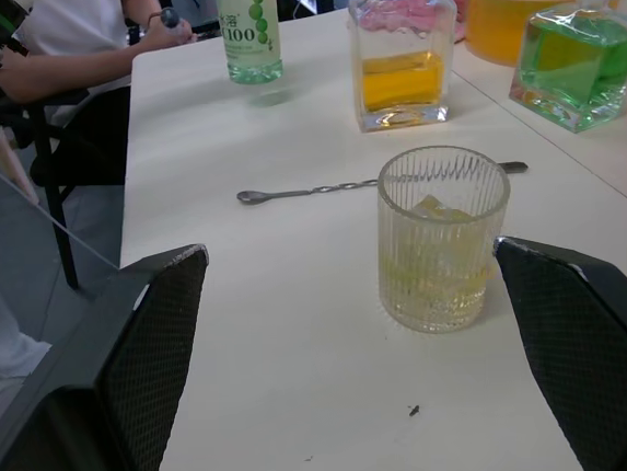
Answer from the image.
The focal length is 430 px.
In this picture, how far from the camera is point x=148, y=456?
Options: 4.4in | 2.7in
2.7in

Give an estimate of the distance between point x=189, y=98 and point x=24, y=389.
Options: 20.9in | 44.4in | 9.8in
20.9in

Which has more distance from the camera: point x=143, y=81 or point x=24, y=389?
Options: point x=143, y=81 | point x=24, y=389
point x=143, y=81

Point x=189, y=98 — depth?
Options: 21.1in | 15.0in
21.1in

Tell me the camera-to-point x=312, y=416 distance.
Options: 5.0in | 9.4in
9.4in

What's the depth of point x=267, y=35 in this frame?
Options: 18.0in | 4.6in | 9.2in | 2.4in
18.0in

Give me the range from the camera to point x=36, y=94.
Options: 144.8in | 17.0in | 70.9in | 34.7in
34.7in

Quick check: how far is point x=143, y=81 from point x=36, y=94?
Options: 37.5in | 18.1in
18.1in

